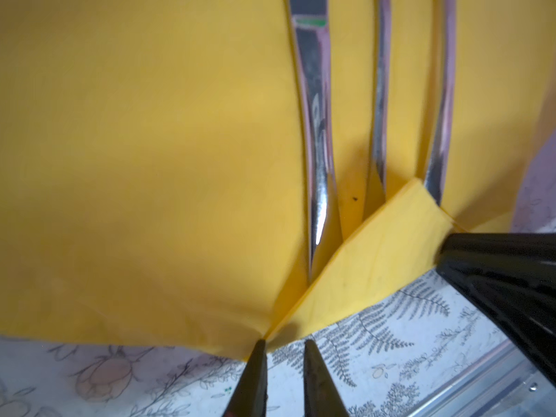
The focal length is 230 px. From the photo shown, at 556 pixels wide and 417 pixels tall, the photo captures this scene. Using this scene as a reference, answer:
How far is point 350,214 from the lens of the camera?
9.3cm

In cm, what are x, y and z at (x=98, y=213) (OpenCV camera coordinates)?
(-4.9, 0.1, 6.6)

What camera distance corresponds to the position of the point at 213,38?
0.06 m

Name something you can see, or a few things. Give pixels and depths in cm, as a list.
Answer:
- utensils (318, 144): 7.9 cm

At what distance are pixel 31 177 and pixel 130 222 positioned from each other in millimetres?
23

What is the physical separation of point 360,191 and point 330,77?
40 mm

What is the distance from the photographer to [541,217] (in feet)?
0.47

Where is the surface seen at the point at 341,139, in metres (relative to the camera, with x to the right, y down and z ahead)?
(0.022, -0.023, 0.083)

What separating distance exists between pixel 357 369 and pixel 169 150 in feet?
0.46

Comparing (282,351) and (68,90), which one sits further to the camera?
(282,351)

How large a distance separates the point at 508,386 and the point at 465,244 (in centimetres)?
20.4

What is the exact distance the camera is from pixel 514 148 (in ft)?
0.36

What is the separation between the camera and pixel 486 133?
0.332 ft

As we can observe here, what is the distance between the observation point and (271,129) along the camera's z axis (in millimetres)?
74

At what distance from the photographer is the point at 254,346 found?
0.312ft

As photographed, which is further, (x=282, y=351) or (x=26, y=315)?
(x=282, y=351)

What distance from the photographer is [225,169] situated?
7.3cm

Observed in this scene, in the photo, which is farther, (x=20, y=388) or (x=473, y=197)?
(x=473, y=197)
